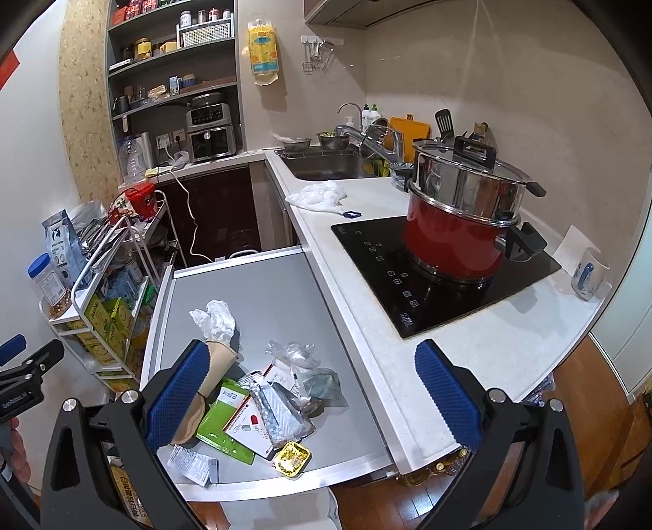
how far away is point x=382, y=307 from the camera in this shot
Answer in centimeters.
33.9
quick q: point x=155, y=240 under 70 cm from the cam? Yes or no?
No.
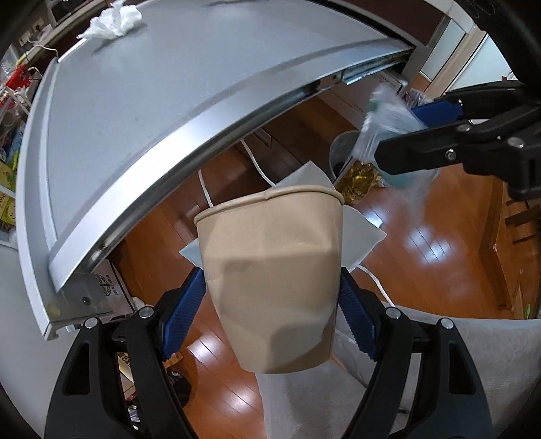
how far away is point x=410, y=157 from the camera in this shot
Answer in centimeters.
7.5
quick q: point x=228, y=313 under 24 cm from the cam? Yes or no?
Yes.
